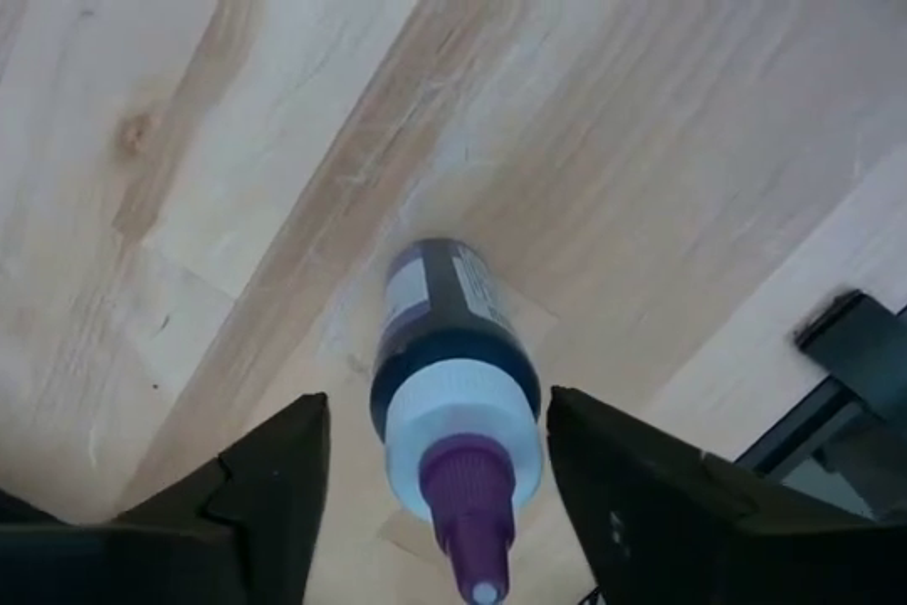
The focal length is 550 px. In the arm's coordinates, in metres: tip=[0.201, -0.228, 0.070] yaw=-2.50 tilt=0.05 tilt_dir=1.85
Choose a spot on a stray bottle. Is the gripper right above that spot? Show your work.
Stray bottle: at (450, 370)
Going straight down, the gripper lands at: (434, 403)
Error right in the picture ≈ 0.003 m
Error up in the picture ≈ 0.007 m
Picture right, in the arm's axes = (cos(yaw), sin(yaw)) = (cos(-2.50), sin(-2.50)) = (-0.801, -0.598)
Picture up, in the arm's axes = (-sin(yaw), cos(yaw)) = (0.598, -0.801)
Move = error right * picture right + error up * picture up = 0.003 * (-0.801, -0.598) + 0.007 * (0.598, -0.801) = (0.002, -0.007) m
New position = tip + move = (0.201, -0.228) + (0.002, -0.007) = (0.203, -0.235) m
Distance to move = sqrt(0.002^2 + (-0.007)^2) = 0.007 m
Lined up (within 0.02 m)? 0.007 < 0.02, so yes
